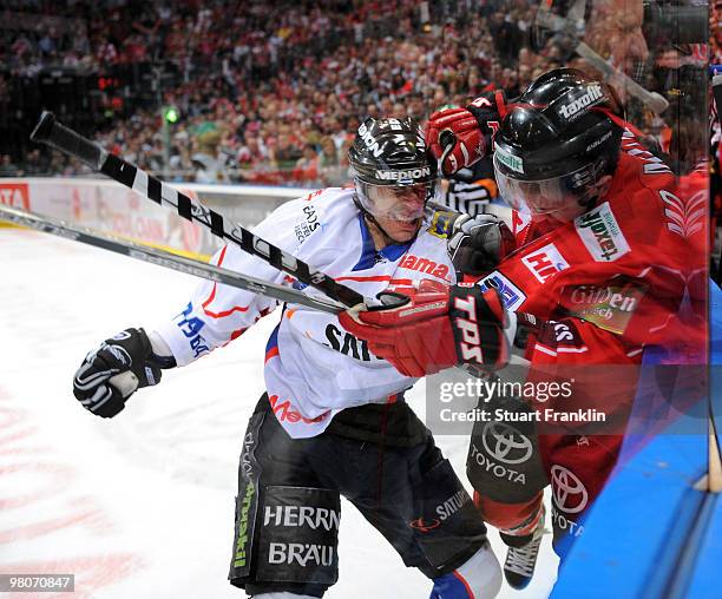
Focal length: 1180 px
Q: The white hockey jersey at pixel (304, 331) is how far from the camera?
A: approximately 2.751 m
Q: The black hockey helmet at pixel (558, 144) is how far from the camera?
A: approximately 2.312 m
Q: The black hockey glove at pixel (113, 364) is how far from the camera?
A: approximately 2.499 m
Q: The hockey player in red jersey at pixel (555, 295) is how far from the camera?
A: approximately 2.293 m
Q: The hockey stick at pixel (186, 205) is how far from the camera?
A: approximately 2.313 m
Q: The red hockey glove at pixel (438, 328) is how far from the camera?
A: approximately 2.241 m
